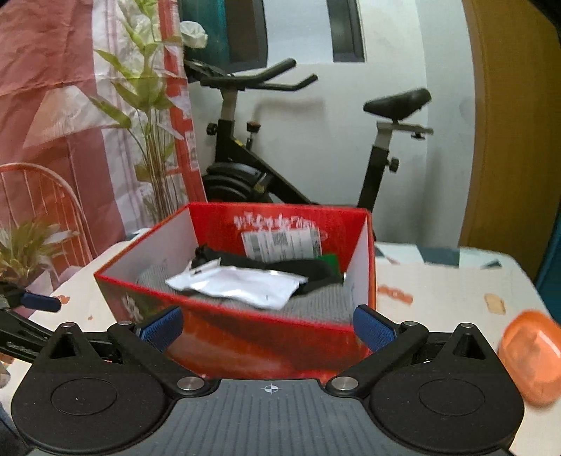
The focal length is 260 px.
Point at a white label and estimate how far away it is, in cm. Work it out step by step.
Position in the image: (281, 244)
Opposite edges: (244, 248), (320, 242)
Span in pixels = √((320 - 244)² + (248 - 242)²) = 76 px
Physical span ≈ 12.6 cm
Distance = focal length · physical span / span in pixels = 260 · 12.6 / 76 = 43.1 cm
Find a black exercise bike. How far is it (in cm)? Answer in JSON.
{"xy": [238, 176], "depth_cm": 98.2}
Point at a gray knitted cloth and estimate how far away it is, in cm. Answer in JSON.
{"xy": [330, 303], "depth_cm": 23.3}
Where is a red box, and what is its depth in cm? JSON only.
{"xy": [221, 342], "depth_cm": 22.5}
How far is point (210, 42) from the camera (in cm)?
111.2
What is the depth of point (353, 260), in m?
0.363
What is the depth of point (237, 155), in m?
0.961
